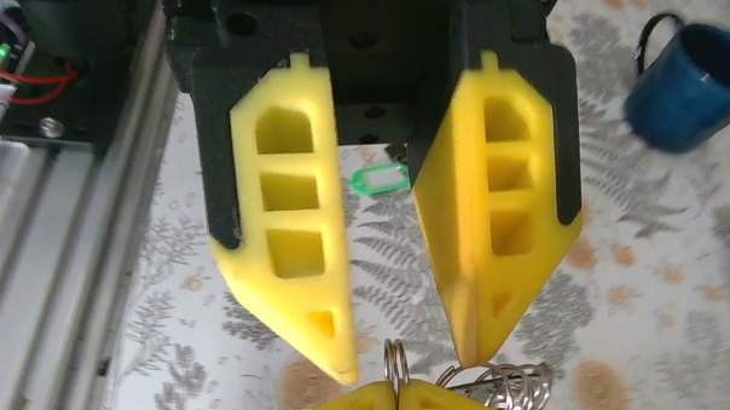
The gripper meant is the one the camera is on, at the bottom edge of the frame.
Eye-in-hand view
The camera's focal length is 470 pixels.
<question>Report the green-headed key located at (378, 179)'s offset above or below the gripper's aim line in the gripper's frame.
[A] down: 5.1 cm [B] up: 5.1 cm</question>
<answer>A</answer>
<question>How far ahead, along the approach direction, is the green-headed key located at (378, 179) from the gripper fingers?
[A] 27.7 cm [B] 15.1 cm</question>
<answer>A</answer>
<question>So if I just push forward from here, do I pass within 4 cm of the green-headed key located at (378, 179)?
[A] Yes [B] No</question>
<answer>B</answer>
